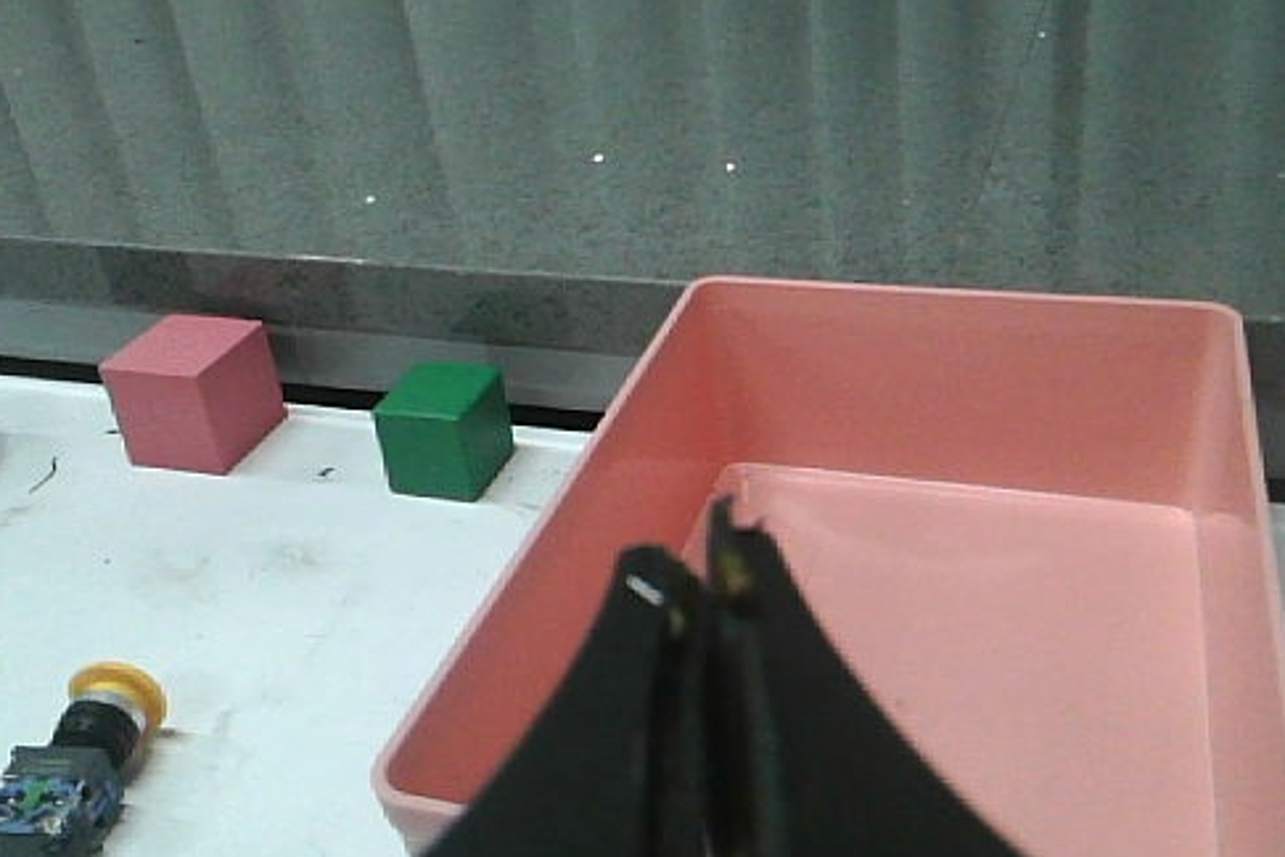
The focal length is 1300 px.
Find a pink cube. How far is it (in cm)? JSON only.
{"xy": [194, 387], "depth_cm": 66.2}
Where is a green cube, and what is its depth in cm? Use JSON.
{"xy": [448, 440], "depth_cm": 62.8}
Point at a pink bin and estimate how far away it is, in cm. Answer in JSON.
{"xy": [1006, 485], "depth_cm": 60.6}
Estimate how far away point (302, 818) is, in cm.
47.7
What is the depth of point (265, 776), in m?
0.50
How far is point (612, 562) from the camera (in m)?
0.51
